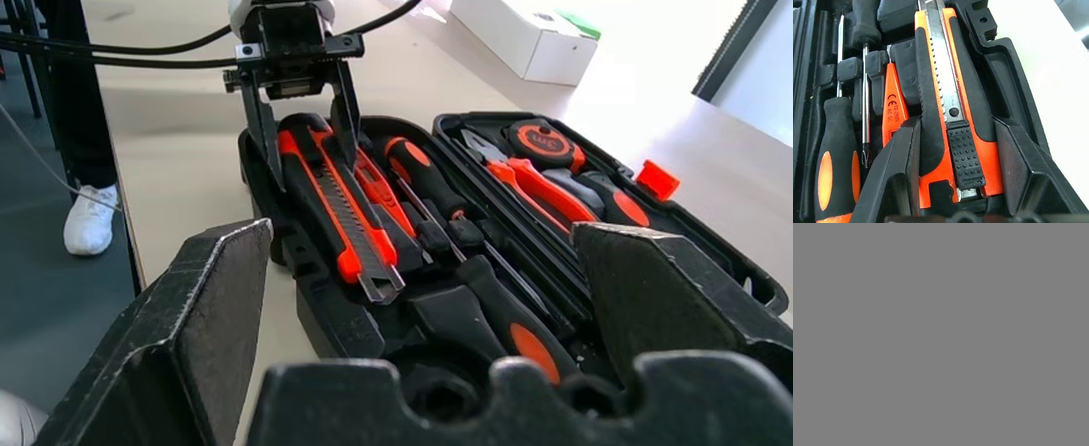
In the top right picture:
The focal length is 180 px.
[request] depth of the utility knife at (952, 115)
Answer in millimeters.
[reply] 106 millimeters.
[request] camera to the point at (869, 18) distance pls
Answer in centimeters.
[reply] It's 14.3 centimeters away.
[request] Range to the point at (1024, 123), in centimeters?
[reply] About 9.1 centimeters from the camera.
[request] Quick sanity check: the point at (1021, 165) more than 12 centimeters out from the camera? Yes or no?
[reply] no
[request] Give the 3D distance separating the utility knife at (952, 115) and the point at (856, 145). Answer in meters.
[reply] I'd say 0.066 meters.
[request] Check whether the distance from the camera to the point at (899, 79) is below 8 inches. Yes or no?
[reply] yes
